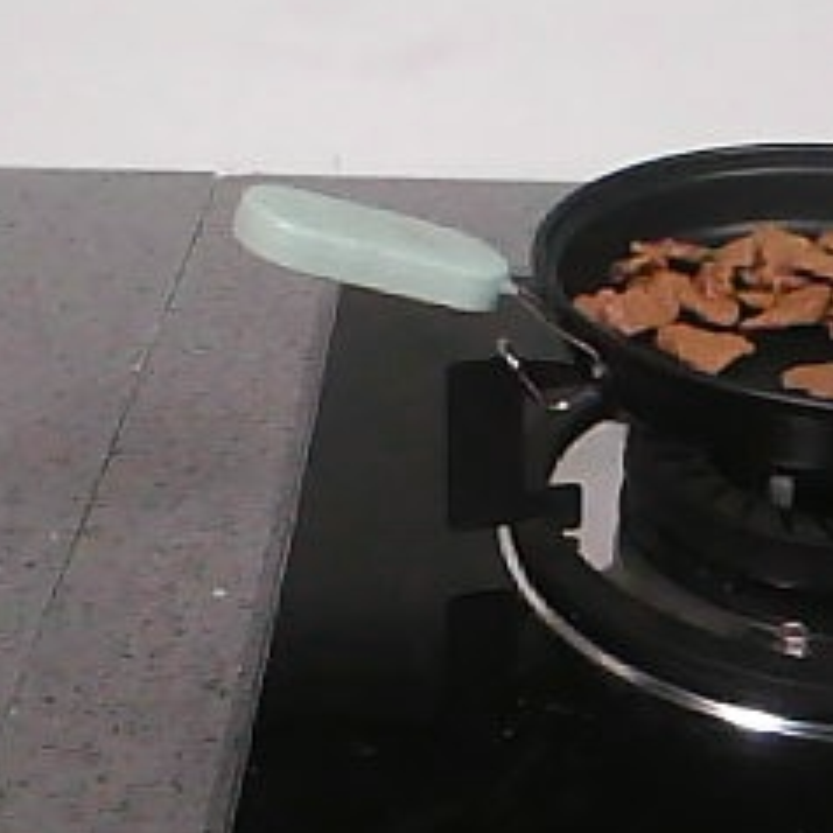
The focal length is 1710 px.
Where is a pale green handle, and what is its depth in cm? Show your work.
Pixel: (306, 232)
Edge pixels: (234, 214), (513, 284)
Size in the image = sqrt((513 - 234)^2 + (284 - 214)^2) = 288 px
Physical size: about 6.5 cm
Distance from the camera = focal length * physical size / size in the image = 1710 * 6.5 / 288 = 38.6 cm
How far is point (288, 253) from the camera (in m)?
0.378
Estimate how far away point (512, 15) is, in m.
0.683
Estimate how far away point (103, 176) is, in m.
0.708
